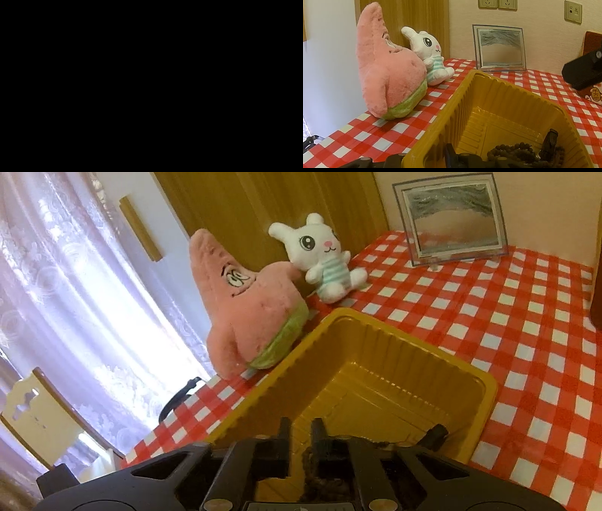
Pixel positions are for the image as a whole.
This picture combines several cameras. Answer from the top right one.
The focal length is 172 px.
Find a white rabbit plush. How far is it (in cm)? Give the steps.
Pixel: (430, 55)
Edges: (418, 32), (443, 81)
Size in pixels = √((443 - 418)² + (81 - 32)²) = 55 px
Actual size ≈ 16.0 cm
Distance from the camera = focal length × actual size / size in pixels = 172 × 16.0 / 55 = 50.0 cm
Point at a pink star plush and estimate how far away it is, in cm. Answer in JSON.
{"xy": [388, 74], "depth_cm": 29.3}
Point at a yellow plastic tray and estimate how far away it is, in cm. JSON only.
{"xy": [439, 120], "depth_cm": 15.9}
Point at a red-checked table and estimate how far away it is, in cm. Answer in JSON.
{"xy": [347, 143], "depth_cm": 28.6}
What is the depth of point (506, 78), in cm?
55.8
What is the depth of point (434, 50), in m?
0.47
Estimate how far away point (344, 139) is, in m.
0.29
